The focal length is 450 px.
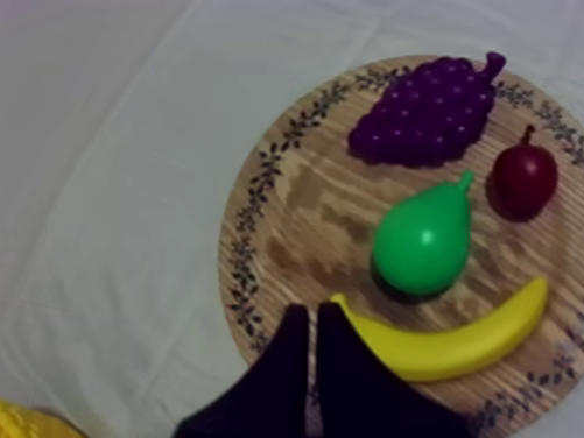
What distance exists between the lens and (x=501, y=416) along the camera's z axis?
0.269 meters

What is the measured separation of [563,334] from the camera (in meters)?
0.273

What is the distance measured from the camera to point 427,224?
278mm

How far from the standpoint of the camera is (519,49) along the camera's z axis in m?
0.364

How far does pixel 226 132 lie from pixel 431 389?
0.297 m

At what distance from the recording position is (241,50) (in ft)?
1.524

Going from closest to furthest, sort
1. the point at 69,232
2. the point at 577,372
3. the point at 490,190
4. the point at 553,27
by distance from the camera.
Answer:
the point at 577,372 < the point at 490,190 < the point at 553,27 < the point at 69,232

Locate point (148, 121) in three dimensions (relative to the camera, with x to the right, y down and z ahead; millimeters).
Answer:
(-158, -107, 472)

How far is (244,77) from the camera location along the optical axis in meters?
0.450

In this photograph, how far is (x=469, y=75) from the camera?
1.014 feet

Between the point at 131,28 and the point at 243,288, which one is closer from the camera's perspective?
the point at 243,288

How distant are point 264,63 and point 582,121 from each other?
1.034 ft

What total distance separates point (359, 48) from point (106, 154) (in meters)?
0.298

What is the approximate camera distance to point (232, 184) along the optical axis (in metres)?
0.409

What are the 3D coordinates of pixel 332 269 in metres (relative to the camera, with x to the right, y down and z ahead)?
(0.032, 0.040, 0.351)

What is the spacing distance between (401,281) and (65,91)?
39.8 cm

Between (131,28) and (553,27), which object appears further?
(131,28)

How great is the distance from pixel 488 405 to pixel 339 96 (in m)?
0.284

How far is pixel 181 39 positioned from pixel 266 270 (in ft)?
1.037

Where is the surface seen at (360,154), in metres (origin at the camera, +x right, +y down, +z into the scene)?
(0.058, -0.055, 0.375)

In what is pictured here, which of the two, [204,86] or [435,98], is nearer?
[435,98]

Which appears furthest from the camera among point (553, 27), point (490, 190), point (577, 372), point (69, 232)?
point (69, 232)

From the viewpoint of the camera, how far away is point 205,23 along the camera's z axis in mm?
499
